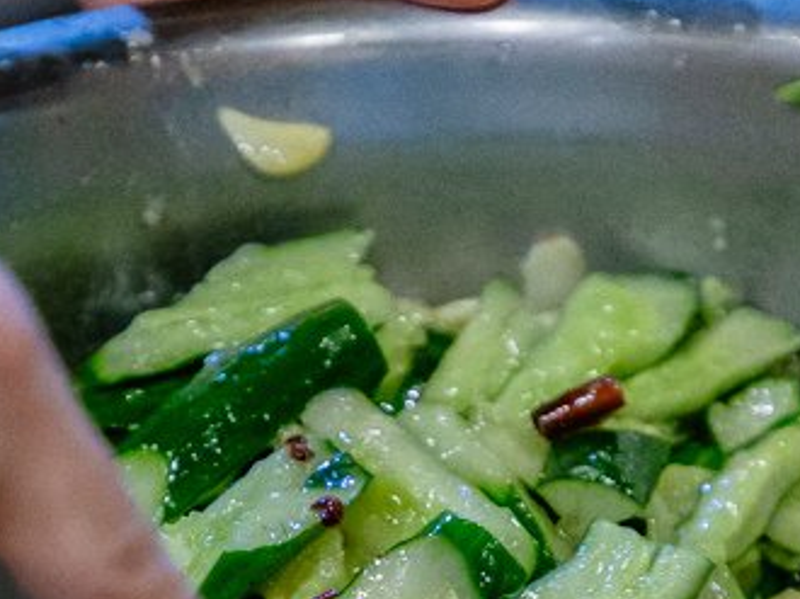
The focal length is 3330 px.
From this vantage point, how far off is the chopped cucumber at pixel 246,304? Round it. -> 67cm
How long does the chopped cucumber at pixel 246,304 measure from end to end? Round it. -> 6cm
